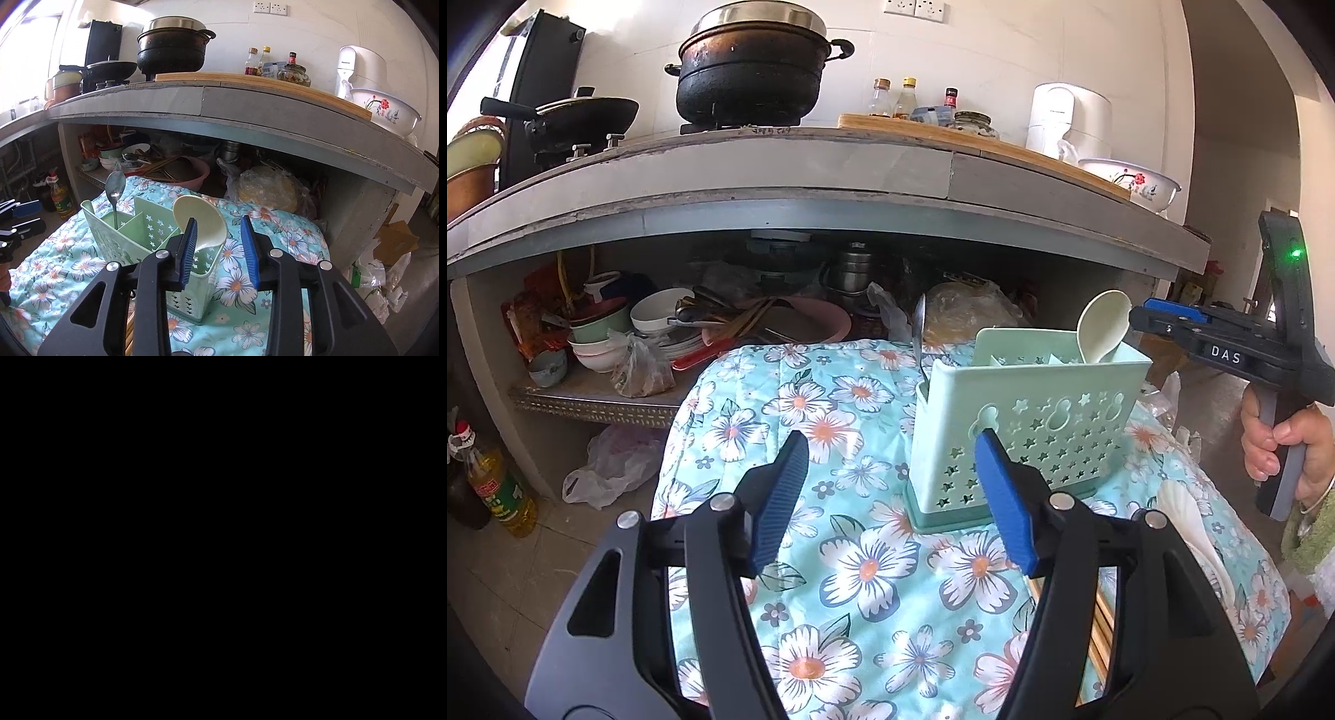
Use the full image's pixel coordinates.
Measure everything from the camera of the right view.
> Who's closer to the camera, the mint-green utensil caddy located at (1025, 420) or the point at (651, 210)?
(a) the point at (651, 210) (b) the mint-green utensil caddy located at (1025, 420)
b
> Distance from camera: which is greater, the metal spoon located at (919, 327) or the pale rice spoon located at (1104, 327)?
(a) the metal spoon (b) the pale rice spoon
a
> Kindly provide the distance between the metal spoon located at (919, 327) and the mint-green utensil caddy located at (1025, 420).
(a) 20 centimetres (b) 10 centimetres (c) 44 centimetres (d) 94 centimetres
c
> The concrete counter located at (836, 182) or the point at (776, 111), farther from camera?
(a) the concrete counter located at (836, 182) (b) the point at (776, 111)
b
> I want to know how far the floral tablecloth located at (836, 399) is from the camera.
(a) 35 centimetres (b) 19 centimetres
a
